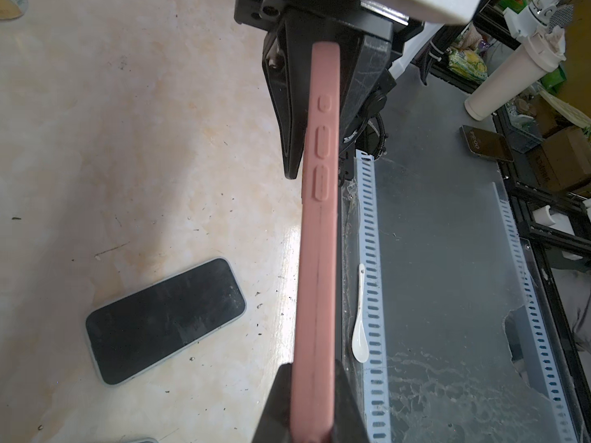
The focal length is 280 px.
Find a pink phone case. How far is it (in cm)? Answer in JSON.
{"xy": [314, 347], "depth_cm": 7.1}
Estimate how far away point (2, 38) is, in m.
0.349
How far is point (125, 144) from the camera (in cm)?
35.7
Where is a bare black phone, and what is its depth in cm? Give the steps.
Pixel: (141, 328)
Edges: (149, 287), (179, 350)
Size in pixels = sqrt((179 - 149)^2 + (350 - 287)^2) = 70 px
True size ≈ 7.1 cm
Depth = focal length * true size / size in pixels = 280 * 7.1 / 70 = 28.4 cm
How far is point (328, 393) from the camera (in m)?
0.068
